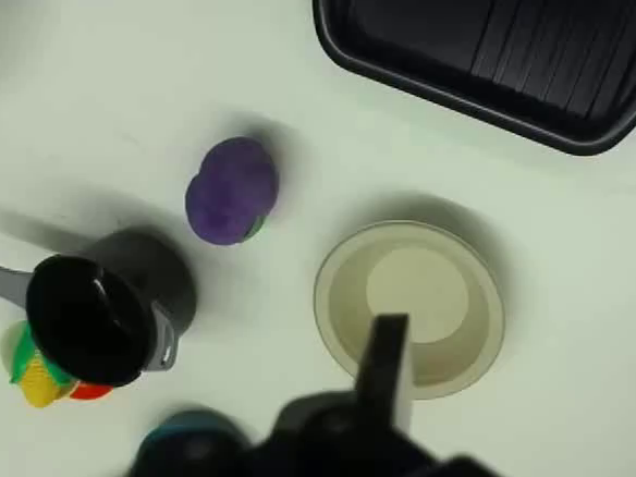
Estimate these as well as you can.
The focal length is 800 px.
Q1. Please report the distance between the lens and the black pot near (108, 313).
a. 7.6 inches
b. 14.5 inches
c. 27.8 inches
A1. c

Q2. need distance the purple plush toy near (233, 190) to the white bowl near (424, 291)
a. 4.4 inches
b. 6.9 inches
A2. b

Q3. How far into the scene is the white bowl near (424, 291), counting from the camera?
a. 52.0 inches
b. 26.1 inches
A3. b

